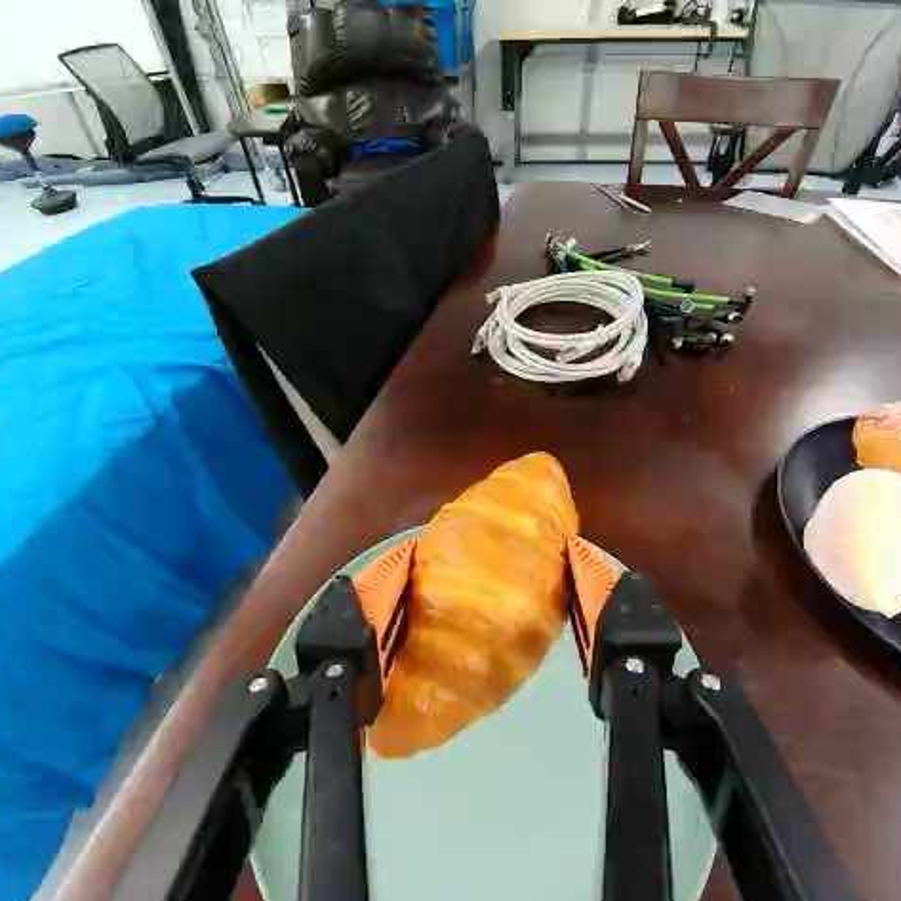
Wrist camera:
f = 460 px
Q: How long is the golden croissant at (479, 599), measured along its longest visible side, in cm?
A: 10.9 cm
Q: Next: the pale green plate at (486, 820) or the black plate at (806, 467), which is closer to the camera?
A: the pale green plate
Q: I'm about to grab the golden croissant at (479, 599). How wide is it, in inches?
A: 2.2 in
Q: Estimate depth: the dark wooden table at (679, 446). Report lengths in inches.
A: 16.2 in
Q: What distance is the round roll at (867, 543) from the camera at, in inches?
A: 11.0 in
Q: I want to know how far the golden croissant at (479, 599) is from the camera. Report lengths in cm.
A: 15.4 cm
